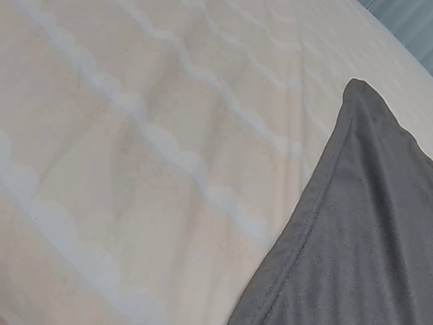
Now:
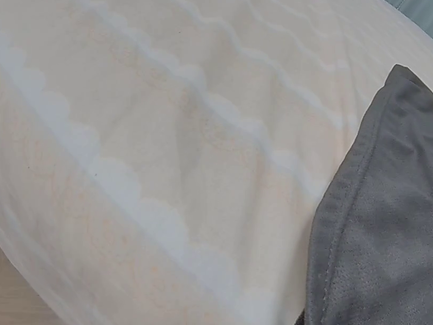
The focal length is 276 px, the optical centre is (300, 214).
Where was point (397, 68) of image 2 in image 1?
[353, 82]
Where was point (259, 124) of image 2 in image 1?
[197, 157]
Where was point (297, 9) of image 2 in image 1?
[258, 16]
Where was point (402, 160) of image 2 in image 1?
[342, 188]
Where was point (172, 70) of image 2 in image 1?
[113, 98]
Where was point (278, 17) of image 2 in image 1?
[235, 27]
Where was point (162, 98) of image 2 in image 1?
[100, 132]
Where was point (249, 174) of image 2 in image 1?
[181, 213]
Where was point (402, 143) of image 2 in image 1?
[345, 169]
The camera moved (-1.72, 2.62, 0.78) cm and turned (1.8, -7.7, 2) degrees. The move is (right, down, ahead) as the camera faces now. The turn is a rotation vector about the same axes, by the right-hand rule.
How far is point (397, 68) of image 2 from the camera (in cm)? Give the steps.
Match in image 1: (353, 82)
Lens distortion: too large to triangulate
Depth by eye ≈ 33.3 cm
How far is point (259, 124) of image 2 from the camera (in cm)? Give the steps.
Match in image 1: (197, 157)
Lens distortion: too large to triangulate
Depth by eye ≈ 15.9 cm
